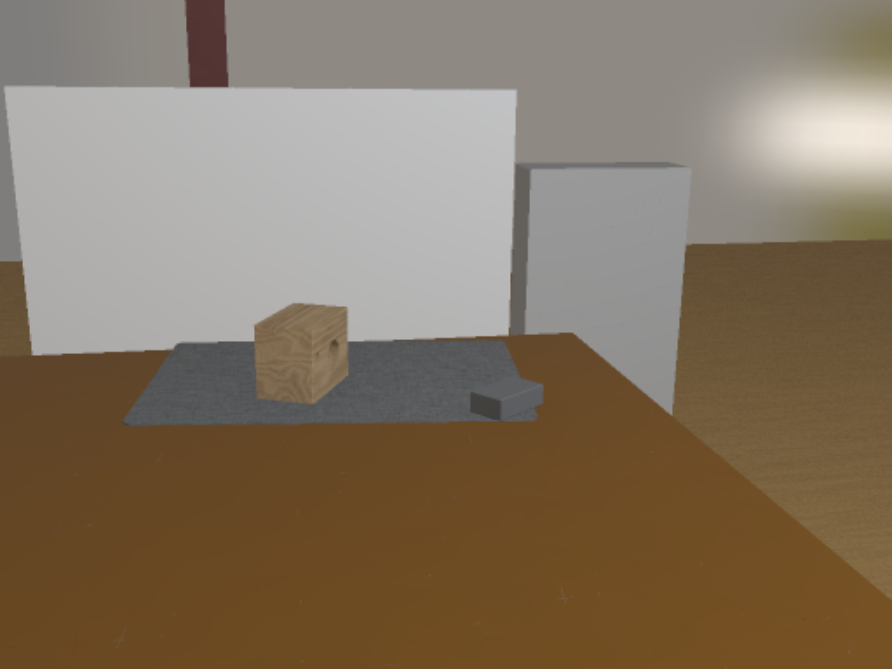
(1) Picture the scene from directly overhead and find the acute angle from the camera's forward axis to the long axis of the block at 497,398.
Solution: 42°.
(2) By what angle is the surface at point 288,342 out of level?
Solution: 90°.
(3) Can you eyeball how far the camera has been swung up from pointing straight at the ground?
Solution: 74°.
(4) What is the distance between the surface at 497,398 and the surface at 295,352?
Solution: 202 millimetres.
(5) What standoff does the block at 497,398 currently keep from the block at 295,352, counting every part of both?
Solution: 152 millimetres.
